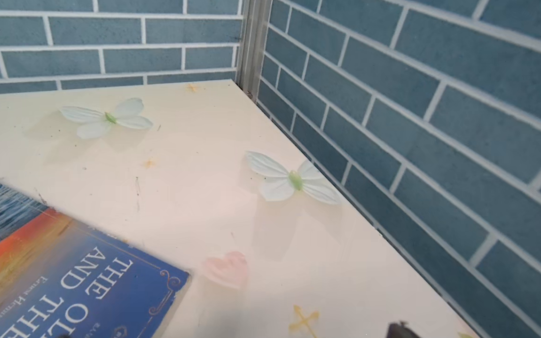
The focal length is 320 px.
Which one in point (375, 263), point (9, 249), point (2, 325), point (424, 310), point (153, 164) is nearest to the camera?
point (2, 325)

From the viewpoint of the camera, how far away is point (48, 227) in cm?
21.8

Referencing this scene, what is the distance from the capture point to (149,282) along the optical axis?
0.681ft

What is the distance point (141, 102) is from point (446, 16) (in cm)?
35.4

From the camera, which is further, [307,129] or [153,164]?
[307,129]

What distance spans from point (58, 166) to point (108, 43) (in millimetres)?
200

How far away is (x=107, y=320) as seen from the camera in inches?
7.04

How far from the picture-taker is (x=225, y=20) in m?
0.471

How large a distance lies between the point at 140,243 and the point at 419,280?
0.234m

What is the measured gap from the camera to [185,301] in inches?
8.51

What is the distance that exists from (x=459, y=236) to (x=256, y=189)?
0.601 ft

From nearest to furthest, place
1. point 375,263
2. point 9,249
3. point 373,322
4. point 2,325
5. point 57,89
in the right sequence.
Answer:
point 2,325 < point 9,249 < point 373,322 < point 375,263 < point 57,89

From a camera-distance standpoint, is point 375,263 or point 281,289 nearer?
point 281,289

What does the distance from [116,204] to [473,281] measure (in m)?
0.318

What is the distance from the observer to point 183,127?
15.64 inches

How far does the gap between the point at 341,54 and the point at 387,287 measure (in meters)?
0.241

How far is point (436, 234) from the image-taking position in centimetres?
32.5

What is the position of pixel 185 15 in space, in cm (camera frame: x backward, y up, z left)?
(-43.9, 20.6, 12.4)

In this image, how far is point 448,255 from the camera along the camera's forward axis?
31.9cm

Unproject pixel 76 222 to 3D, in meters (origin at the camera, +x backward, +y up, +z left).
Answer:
(-0.229, -0.039, 0.152)

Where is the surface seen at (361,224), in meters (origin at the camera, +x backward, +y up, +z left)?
(-0.328, -0.050, -0.086)

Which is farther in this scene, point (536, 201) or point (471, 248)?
point (471, 248)

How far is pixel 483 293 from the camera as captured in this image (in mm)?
299
